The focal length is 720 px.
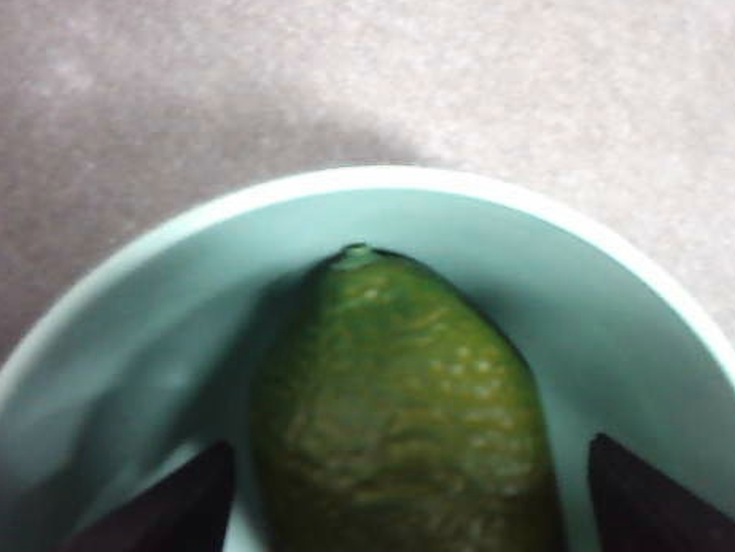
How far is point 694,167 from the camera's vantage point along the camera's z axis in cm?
16.8

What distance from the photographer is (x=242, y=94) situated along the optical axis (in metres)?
0.161

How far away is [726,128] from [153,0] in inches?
5.29

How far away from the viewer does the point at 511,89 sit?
0.545 feet

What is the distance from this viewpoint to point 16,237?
154 millimetres

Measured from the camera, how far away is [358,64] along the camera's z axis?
163 mm

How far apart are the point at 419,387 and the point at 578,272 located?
33 mm

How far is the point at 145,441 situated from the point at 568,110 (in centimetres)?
11.6

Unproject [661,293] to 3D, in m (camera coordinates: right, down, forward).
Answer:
(0.045, 0.003, 0.108)

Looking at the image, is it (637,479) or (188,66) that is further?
(188,66)

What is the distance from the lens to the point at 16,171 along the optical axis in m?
0.155

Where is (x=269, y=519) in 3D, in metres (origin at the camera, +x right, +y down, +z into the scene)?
(-0.015, 0.038, 0.113)

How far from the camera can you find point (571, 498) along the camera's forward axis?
140 millimetres

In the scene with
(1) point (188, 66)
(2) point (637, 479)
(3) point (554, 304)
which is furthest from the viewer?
(1) point (188, 66)

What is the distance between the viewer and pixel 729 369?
107 millimetres

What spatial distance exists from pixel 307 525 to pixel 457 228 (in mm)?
51

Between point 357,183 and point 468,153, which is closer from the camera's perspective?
point 357,183

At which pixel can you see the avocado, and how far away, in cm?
[408,452], 10.4 cm
